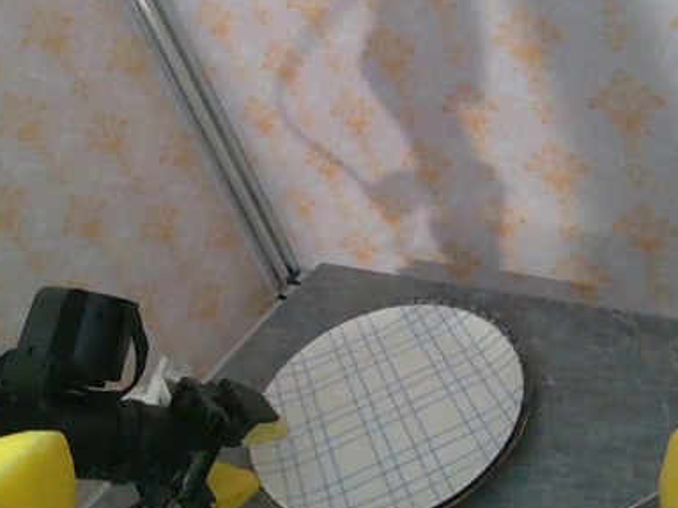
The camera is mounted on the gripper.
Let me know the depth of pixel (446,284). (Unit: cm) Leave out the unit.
79.0
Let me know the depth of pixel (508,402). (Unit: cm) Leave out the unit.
58.7
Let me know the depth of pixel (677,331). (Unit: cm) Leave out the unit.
61.6
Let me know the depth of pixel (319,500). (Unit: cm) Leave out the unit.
58.3
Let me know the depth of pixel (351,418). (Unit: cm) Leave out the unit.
64.5
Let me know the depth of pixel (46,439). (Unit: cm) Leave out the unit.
9.1
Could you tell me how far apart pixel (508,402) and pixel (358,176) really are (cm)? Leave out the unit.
30.7
